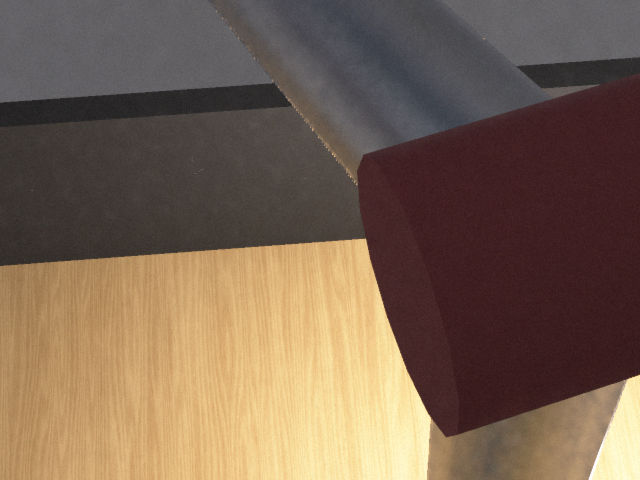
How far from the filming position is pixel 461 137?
0.32 meters

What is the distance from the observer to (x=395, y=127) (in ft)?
1.16

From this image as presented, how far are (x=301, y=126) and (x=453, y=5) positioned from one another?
1.42 metres

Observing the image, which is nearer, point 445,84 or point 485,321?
point 485,321

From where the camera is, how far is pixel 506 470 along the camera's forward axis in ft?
1.29

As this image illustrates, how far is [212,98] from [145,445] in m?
0.31

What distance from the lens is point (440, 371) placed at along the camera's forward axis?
1.028 feet

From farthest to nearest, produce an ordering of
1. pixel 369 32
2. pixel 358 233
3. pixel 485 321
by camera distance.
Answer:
1. pixel 358 233
2. pixel 369 32
3. pixel 485 321

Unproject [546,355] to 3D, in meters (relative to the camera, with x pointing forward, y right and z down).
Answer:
(0.302, 0.055, 0.028)

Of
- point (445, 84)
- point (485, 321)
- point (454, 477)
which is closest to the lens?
point (485, 321)

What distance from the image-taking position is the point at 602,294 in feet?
0.98

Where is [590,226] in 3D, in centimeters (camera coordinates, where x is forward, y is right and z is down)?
(29.8, 6.5, -0.3)

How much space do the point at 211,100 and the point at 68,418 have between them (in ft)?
1.04

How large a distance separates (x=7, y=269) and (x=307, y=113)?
73.2 cm

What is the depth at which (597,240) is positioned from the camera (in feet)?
0.98

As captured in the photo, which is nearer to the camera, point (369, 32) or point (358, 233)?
point (369, 32)

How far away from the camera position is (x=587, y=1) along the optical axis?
2258 mm

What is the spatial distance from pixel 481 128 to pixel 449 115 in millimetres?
20

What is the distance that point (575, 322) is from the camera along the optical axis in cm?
30.0

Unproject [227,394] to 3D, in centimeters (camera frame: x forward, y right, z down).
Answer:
(103.4, -7.7, 12.8)

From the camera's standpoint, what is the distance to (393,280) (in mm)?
341

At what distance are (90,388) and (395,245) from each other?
75.4 cm

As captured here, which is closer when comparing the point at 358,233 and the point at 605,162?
the point at 605,162
